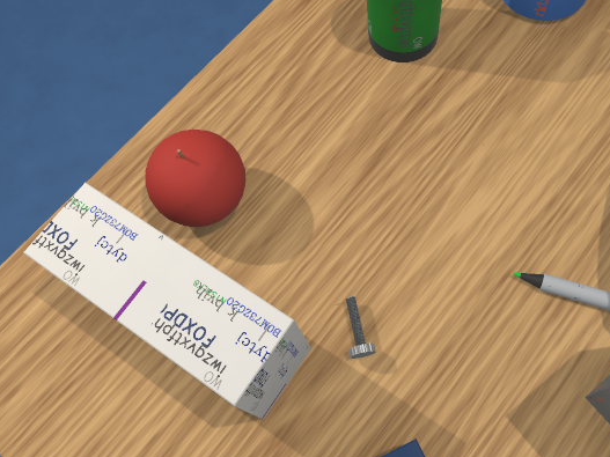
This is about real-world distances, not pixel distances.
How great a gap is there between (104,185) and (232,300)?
21.4cm

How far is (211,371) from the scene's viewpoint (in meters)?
0.39

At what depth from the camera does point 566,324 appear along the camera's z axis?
45.9cm

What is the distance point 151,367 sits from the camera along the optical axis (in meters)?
0.49

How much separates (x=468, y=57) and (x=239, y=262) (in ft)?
0.90

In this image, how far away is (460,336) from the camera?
466mm

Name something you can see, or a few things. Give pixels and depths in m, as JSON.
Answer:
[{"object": "box", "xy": [173, 300], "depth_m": 0.405}, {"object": "bolt", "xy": [358, 332], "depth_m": 0.464}]

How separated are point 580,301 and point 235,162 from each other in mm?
281

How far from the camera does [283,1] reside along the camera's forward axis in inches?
23.75

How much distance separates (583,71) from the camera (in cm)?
53.6

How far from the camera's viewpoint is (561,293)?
45.8 cm

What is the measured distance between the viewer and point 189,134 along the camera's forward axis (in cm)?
48.2

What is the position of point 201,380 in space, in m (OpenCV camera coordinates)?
(-0.061, 0.091, 0.384)

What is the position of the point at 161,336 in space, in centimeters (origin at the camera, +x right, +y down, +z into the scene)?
(-8.8, 6.6, 39.7)
